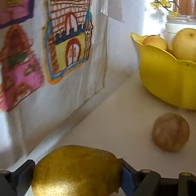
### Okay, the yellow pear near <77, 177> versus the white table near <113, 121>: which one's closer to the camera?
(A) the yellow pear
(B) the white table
A

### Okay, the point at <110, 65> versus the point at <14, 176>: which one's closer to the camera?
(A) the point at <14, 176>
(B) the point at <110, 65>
A

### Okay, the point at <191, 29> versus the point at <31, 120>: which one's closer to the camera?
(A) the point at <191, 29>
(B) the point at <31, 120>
B

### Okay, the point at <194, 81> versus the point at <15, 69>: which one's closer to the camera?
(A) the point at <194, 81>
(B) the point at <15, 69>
B

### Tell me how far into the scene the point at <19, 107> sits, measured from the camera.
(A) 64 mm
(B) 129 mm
B

